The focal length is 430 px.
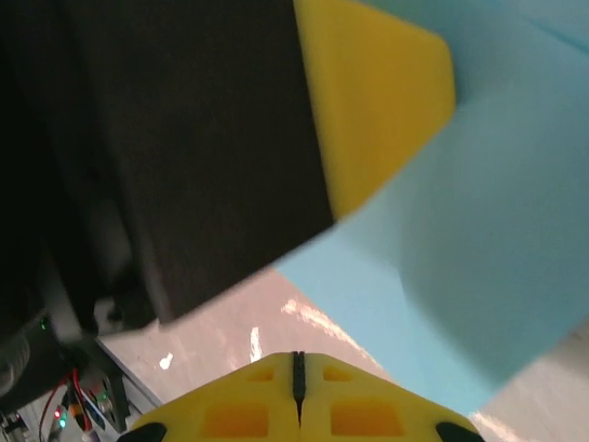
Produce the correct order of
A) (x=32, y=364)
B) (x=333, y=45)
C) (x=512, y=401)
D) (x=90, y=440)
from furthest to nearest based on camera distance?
(x=90, y=440), (x=32, y=364), (x=512, y=401), (x=333, y=45)

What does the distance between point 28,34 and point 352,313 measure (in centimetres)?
10.5

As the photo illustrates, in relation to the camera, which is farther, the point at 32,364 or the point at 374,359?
the point at 32,364

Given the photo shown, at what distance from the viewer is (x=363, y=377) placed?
0.253ft

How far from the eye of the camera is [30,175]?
67mm

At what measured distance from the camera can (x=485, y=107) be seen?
3.32 inches

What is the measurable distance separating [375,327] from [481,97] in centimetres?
7.0

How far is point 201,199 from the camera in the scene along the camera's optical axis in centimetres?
6.2

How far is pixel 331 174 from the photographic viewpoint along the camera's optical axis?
0.210 ft

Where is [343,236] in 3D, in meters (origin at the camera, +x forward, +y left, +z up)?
(0.122, -0.014, -0.004)

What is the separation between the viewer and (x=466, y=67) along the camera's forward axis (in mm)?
84

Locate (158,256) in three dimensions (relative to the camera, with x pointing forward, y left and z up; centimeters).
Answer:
(6.4, 2.1, -0.5)

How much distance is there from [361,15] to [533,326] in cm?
7.5

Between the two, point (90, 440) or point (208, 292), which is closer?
point (208, 292)

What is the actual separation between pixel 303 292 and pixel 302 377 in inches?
2.55

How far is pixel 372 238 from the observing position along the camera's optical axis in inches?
4.52

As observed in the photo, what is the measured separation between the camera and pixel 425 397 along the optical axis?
12.0cm

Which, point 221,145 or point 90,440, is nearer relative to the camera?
point 221,145

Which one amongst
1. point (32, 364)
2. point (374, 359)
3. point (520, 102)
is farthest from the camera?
point (32, 364)

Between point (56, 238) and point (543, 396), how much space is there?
0.11m

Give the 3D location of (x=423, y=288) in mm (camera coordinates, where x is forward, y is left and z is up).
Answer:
(109, -33, -17)

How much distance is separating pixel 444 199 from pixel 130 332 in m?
0.07

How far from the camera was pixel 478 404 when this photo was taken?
0.358 feet
